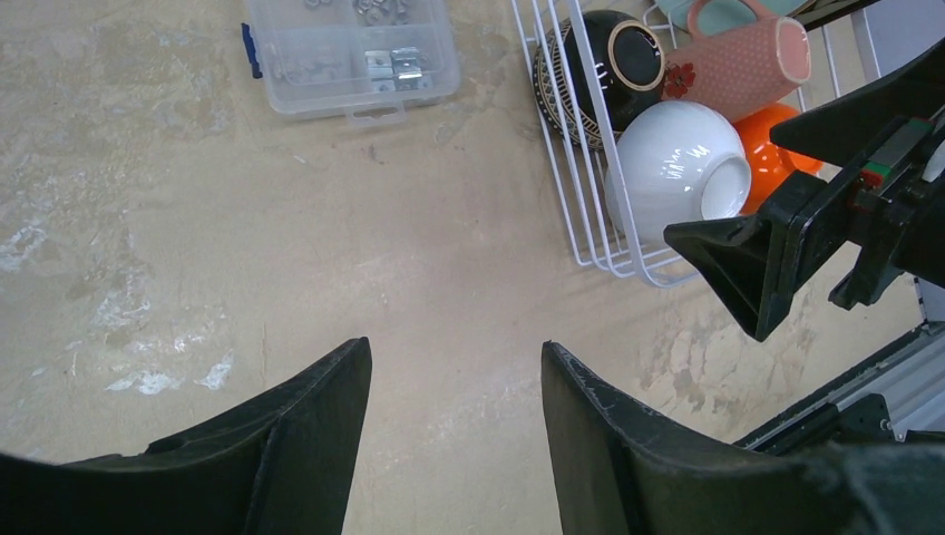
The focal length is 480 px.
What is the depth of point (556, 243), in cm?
42.6
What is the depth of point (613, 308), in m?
0.445
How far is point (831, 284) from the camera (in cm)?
55.9
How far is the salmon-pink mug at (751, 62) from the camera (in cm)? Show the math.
Actual size ≈ 9.2 cm
Opposite edges: (690, 43), (806, 80)
Apparent size = √((806 - 690)² + (80 - 43)²) = 122 px
Distance from the camera = focal length × actual size / apparent size = 480 × 9.2 / 122 = 36.2 cm
